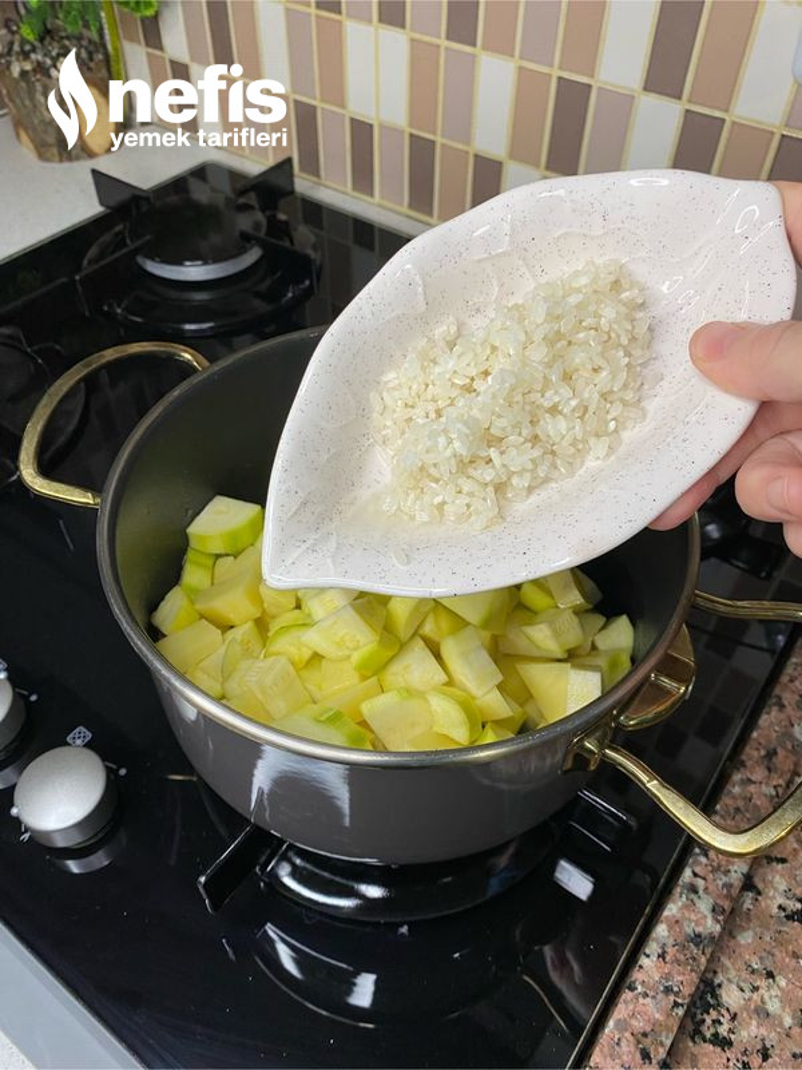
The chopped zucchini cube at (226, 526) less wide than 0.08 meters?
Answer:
yes
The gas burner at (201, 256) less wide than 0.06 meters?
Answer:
no
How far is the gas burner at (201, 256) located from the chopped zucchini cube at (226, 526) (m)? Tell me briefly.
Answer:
Around 0.215 meters.
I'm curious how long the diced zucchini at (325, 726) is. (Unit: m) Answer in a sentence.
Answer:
It's 0.034 meters long.
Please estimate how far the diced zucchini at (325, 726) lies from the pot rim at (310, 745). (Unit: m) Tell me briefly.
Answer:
About 0.059 meters apart.
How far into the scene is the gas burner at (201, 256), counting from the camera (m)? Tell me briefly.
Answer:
Estimated at 0.747 meters.
